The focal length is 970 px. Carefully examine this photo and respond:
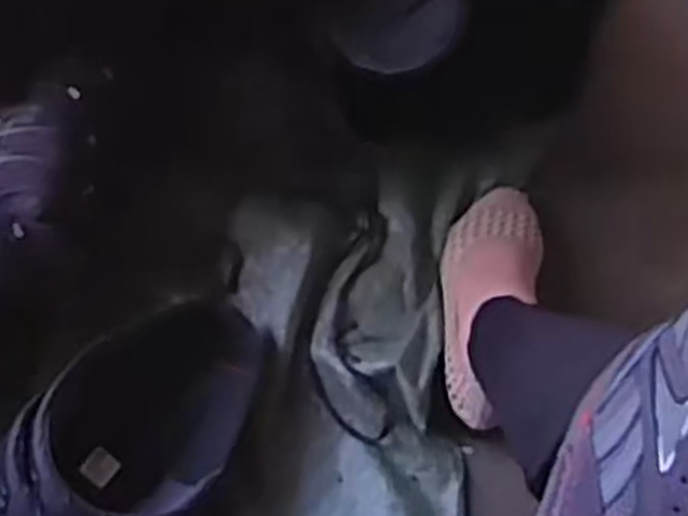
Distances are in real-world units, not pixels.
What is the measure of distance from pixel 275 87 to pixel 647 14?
43.9 centimetres

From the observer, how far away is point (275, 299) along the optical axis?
37.01 inches

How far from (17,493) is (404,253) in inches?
16.56

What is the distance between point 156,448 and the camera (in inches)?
34.58

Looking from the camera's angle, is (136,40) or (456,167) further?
(456,167)

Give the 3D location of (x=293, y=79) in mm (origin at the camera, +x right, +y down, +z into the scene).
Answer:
(-47, -168, 922)

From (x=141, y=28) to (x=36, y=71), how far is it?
0.10 meters

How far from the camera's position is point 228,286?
949 millimetres

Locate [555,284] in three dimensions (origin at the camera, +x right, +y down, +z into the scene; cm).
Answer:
(20.9, 2.7, 95.5)

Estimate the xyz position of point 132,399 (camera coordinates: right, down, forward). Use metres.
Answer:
(-0.190, 0.128, 0.880)

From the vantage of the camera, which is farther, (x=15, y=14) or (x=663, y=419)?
(x=15, y=14)

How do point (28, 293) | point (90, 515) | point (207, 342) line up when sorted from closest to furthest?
point (90, 515), point (28, 293), point (207, 342)

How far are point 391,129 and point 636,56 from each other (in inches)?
12.10

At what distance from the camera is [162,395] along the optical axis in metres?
0.89

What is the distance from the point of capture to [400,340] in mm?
913

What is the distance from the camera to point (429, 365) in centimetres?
89.6

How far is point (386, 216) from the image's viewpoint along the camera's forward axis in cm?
98.7

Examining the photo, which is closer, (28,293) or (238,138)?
(28,293)

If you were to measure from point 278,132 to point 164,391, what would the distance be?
267mm

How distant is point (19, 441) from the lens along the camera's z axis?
30.51 inches

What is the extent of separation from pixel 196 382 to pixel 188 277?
99 millimetres

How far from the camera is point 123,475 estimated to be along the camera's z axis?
2.816ft

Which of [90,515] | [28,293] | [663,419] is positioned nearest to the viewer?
[663,419]
